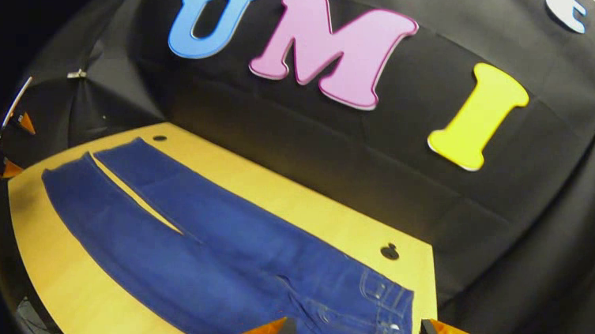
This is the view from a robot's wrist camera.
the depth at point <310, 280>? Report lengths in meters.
About 0.419m.
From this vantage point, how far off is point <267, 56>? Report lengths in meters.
Point <267, 56> sits about 0.601m away.
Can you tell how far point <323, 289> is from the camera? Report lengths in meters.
The depth is 0.406m.
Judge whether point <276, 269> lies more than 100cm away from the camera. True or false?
false
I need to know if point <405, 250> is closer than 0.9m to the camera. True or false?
true
